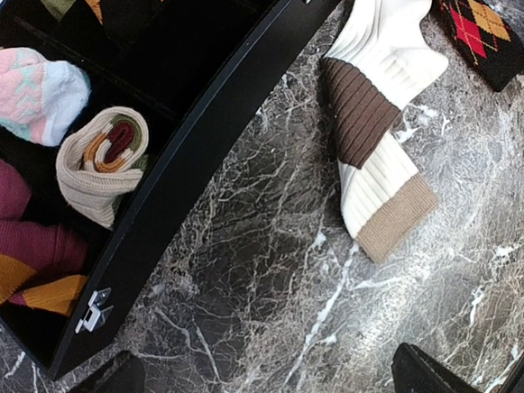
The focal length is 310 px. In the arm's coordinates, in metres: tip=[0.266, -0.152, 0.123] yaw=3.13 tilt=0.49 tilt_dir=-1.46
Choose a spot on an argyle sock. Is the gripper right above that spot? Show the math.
Argyle sock: at (487, 42)
Going straight down, the gripper lands at: (278, 297)
Offset right in the image ≈ 0.188 m
Offset up in the image ≈ 0.198 m
Image right, in the arm's axes = (cos(yaw), sin(yaw)) = (cos(3.13), sin(3.13)) = (-1.000, 0.012)
Image up, in the arm's axes = (-sin(yaw), cos(yaw)) = (-0.012, -1.000)
Move = offset right * image right + offset up * image up = 0.188 * (-1.000, 0.012) + 0.198 * (-0.012, -1.000) = (-0.190, -0.196) m
New position = tip + move = (0.266, -0.152) + (-0.190, -0.196) = (0.076, -0.348) m
Distance to move = sqrt((-0.190)^2 + (-0.196)^2) = 0.273 m
Lined up (within 0.02 m)? 0.273 >= 0.02, so no
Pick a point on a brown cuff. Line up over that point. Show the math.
Brown cuff: at (400, 214)
Going straight down, the gripper lands at: (278, 297)
Offset right in the image ≈ 0.082 m
Offset up in the image ≈ 0.054 m
Image right, in the arm's axes = (cos(yaw), sin(yaw)) = (cos(3.13), sin(3.13)) = (-1.000, 0.012)
Image up, in the arm's axes = (-sin(yaw), cos(yaw)) = (-0.012, -1.000)
Move = offset right * image right + offset up * image up = 0.082 * (-1.000, 0.012) + 0.054 * (-0.012, -1.000) = (-0.083, -0.053) m
New position = tip + move = (0.266, -0.152) + (-0.083, -0.053) = (0.183, -0.205) m
Distance to move = sqrt((-0.083)^2 + (-0.053)^2) = 0.098 m
Lined up to begin with (within 0.02 m)? 0.098 >= 0.02, so no
